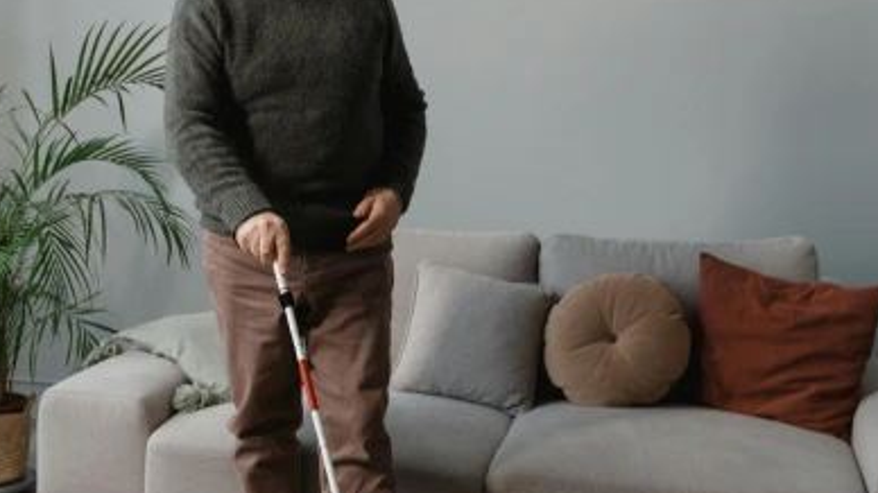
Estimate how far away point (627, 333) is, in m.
3.31
